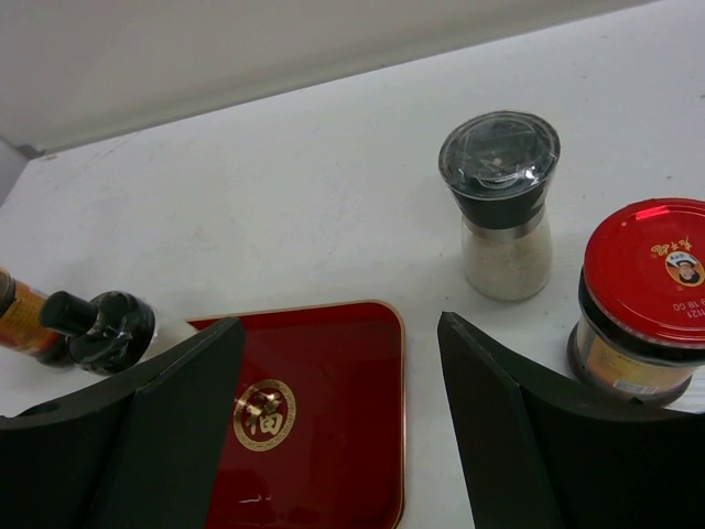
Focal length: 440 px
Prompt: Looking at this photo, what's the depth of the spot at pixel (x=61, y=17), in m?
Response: About 0.525 m.

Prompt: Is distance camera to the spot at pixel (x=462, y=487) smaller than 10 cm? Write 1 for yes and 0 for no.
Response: 0

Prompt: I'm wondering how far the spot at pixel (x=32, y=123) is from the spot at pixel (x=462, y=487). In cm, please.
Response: About 82.6 cm.

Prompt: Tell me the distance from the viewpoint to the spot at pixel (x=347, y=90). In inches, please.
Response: About 20.3 in.

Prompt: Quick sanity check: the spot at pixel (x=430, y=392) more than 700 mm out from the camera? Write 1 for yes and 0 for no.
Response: 0

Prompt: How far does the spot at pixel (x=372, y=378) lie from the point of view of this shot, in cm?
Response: About 32.7 cm.

